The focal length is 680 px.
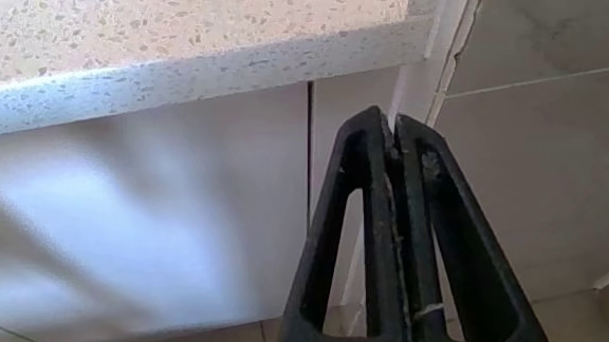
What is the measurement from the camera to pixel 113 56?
292 mm

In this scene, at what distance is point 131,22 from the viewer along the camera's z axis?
29.8 cm

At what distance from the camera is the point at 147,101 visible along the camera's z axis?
12.37 inches

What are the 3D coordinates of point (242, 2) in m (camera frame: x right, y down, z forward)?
(-0.028, -0.075, 0.302)

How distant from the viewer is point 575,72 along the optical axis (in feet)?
1.125

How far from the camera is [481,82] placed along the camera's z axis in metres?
0.330

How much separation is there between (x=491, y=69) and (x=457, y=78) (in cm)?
1.7

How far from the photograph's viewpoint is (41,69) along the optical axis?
0.290 m

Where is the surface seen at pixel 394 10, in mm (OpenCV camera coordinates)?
(40, -71, 299)

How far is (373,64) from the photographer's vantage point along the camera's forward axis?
0.320 metres

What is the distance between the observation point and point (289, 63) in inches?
12.13

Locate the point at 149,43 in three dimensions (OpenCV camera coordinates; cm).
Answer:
(-6.7, -5.5, 29.4)

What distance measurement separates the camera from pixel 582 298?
118.1 centimetres
